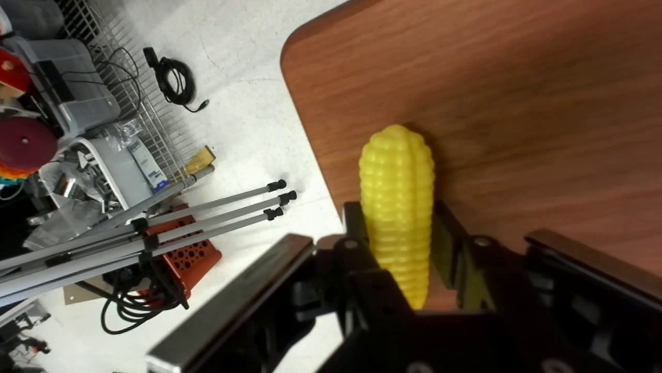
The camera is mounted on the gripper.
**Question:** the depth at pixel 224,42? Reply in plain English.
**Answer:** The camera sees pixel 224,42 at a depth of 106.3 centimetres.

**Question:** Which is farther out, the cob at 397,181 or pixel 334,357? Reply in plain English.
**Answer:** Seen from the camera, of the cob at 397,181 and pixel 334,357 the further one is the cob at 397,181.

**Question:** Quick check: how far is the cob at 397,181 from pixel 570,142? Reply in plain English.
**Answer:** The segment joining the cob at 397,181 and pixel 570,142 has a length of 6.7 centimetres.

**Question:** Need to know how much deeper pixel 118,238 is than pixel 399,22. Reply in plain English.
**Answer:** Seen from the camera, pixel 118,238 lies further off than pixel 399,22 by about 67.9 centimetres.

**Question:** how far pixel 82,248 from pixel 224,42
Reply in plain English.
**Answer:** Measured point to point, pixel 82,248 and pixel 224,42 are 63.8 centimetres apart.

